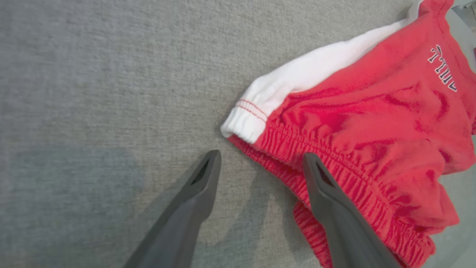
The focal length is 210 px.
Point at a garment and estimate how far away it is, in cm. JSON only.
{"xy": [383, 119], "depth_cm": 14.4}
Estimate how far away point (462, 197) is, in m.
0.27
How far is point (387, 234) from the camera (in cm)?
12.3
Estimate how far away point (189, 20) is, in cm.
10.2
